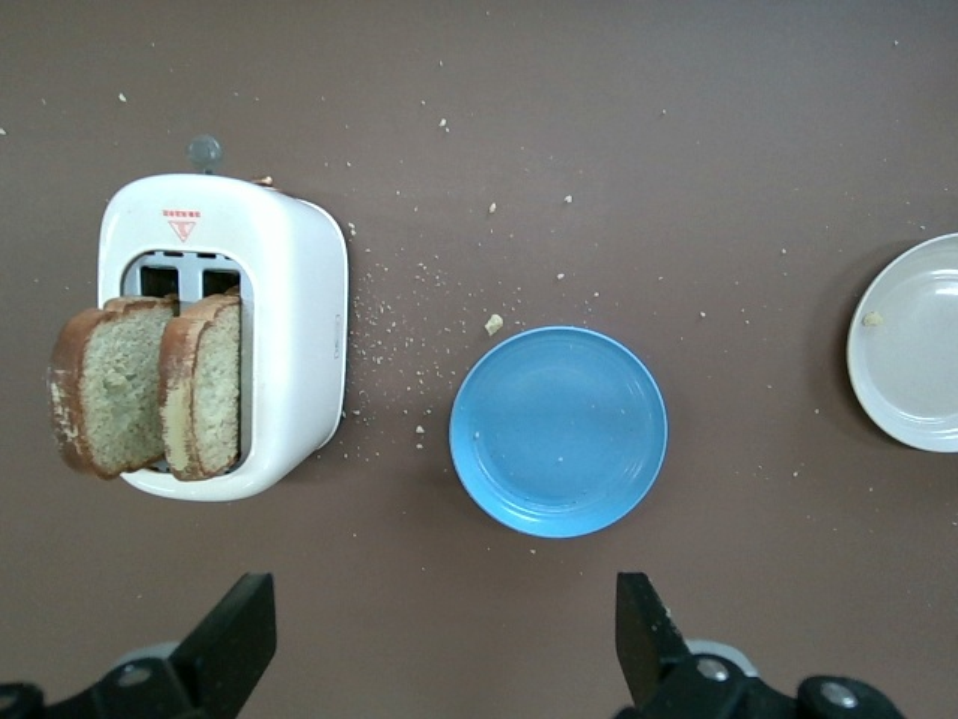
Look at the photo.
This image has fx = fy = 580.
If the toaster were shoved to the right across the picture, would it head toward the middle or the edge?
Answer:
the middle
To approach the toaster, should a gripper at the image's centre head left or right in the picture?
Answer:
left
